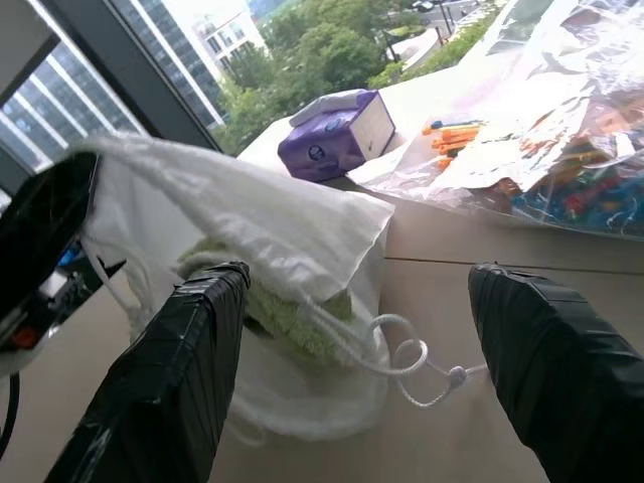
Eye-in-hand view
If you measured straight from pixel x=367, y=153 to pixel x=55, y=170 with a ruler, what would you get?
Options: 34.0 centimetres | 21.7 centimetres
34.0 centimetres
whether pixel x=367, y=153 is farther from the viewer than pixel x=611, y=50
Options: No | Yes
Yes
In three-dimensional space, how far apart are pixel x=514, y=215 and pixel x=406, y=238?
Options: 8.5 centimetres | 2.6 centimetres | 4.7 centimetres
8.5 centimetres
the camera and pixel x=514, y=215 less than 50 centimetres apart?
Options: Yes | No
Yes
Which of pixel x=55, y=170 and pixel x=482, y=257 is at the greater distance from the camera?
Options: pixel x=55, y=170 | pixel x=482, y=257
pixel x=482, y=257
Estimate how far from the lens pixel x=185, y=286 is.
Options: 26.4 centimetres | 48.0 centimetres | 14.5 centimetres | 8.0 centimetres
8.0 centimetres
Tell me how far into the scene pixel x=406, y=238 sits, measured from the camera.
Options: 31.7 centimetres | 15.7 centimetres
31.7 centimetres
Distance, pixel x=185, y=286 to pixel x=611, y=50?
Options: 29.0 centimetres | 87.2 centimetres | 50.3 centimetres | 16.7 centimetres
29.0 centimetres
